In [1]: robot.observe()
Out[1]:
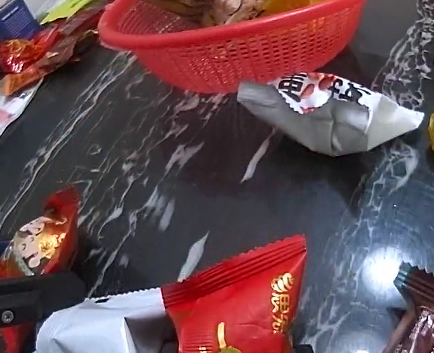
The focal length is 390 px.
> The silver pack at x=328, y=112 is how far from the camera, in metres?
0.161
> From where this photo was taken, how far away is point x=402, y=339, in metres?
0.095
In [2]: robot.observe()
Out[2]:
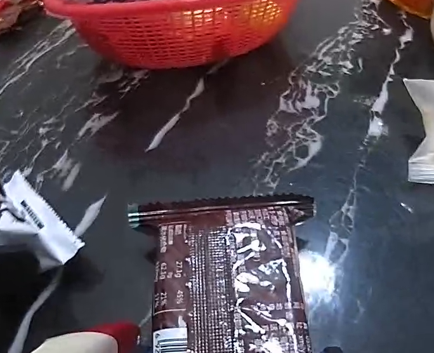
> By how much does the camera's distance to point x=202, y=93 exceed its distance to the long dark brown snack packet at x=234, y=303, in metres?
0.110
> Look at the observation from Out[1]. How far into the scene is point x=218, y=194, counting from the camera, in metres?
0.183
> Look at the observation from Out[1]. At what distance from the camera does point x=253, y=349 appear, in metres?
0.092
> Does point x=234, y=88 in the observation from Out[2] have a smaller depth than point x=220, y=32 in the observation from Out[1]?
No
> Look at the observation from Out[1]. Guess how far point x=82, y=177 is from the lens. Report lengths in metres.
0.223
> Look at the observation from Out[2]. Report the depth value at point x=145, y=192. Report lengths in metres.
0.170
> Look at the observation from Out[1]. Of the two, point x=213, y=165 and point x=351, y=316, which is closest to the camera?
point x=351, y=316
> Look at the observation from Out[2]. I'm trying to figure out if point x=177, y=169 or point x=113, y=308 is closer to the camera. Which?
point x=113, y=308
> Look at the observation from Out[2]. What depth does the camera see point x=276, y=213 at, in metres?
0.129
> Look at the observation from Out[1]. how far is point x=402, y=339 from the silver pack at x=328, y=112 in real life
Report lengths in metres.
0.098
